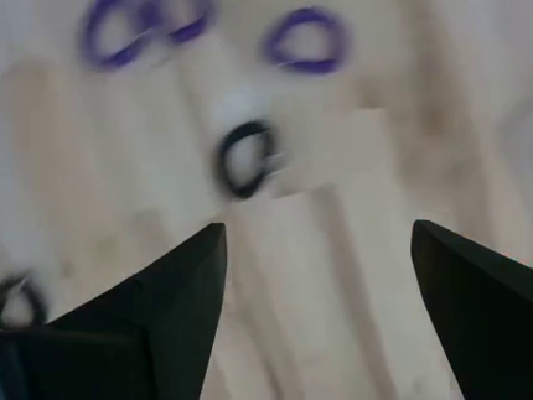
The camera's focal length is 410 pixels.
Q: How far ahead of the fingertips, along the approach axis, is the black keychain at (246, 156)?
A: Something like 183 mm.
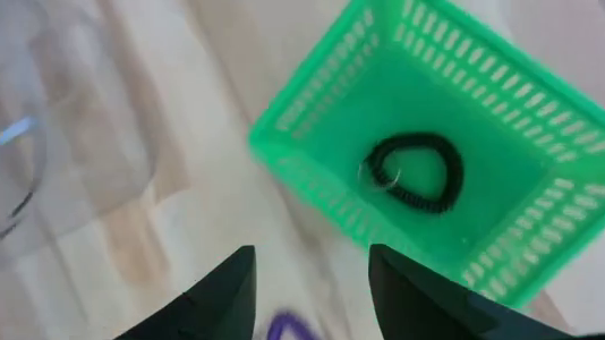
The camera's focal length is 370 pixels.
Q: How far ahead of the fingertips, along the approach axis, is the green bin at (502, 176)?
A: Something like 109 mm.
